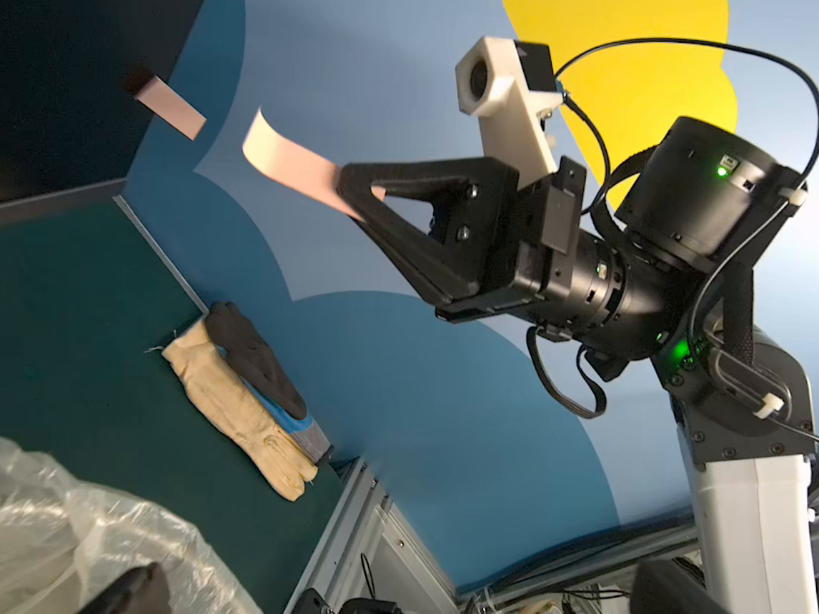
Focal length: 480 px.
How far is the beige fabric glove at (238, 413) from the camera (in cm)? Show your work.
Real size ≈ 23.9 cm
Edges: (179, 337), (300, 494)
Apparent size = √((300 − 179)² + (494 − 337)²) = 198 px
Depth = focal length × real size ÷ apparent size = 480 × 23.9 ÷ 198 = 57.9 cm
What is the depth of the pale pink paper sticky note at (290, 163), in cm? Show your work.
Real size ≈ 5.1 cm
Edges: (248, 133), (344, 201)
Apparent size = √((344 − 248)² + (201 − 133)²) = 118 px
Depth = focal length × real size ÷ apparent size = 480 × 5.1 ÷ 118 = 20.7 cm
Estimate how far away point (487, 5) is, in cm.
50.2
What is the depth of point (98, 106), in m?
0.28
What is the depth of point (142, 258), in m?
0.59
